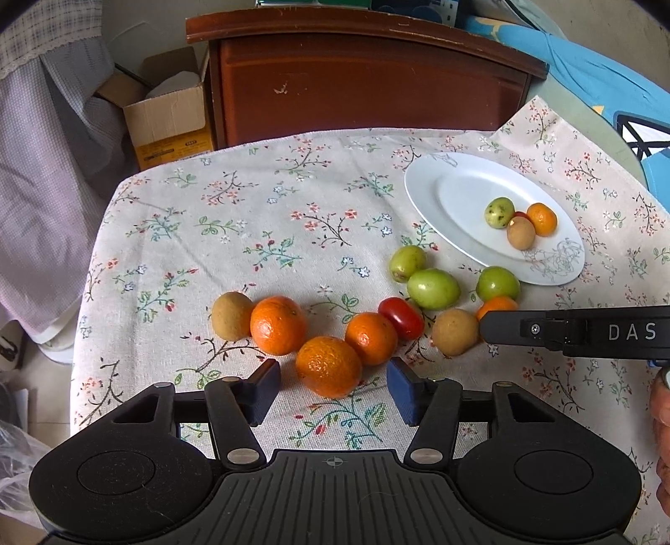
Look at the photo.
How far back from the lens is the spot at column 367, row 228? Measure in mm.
Around 249 mm.
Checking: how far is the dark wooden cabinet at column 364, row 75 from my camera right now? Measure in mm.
Around 296 mm.
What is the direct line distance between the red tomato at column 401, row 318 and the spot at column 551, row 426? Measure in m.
Around 0.121 m.
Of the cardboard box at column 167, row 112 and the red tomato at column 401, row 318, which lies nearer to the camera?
The red tomato.
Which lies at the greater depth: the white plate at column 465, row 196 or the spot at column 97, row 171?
The spot at column 97, row 171.
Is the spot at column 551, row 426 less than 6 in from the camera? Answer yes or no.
Yes.
